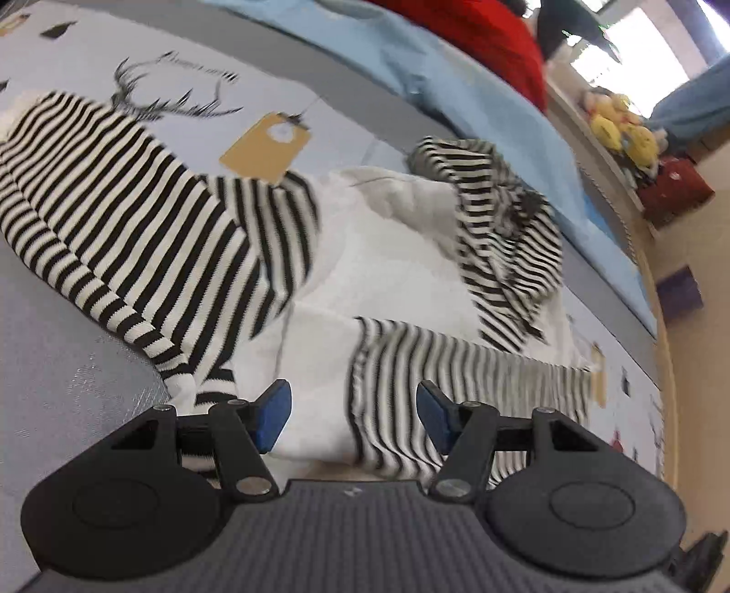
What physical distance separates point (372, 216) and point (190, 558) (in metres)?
0.330

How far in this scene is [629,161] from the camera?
95.5 cm

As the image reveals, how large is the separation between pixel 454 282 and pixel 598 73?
2020mm

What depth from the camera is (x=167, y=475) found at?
0.056 meters

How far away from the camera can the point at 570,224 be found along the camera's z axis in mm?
582

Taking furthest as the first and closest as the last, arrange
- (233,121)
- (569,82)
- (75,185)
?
(569,82) > (233,121) > (75,185)

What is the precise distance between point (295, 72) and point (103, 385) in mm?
443

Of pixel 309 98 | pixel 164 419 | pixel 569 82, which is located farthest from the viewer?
pixel 569 82

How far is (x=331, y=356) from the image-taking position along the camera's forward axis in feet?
0.782

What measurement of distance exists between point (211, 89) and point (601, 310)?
0.763 meters

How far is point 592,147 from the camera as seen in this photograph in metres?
0.921

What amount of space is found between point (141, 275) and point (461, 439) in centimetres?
20.7

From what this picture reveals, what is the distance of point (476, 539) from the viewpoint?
0.147ft

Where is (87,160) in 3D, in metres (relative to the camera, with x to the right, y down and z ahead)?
(-0.215, -0.117, 0.189)

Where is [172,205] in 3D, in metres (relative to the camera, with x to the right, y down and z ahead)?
(-0.133, -0.073, 0.212)

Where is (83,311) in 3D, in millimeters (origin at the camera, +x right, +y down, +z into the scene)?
(-185, 4, 176)

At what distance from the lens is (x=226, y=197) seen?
252 mm

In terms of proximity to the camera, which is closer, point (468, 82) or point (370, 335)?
point (370, 335)

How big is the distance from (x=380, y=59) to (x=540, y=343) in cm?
52.5

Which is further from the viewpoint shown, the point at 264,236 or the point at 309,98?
the point at 309,98

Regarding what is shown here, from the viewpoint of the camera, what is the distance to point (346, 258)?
0.981 ft

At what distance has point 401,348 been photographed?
0.890 feet

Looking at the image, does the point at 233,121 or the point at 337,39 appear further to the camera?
the point at 337,39
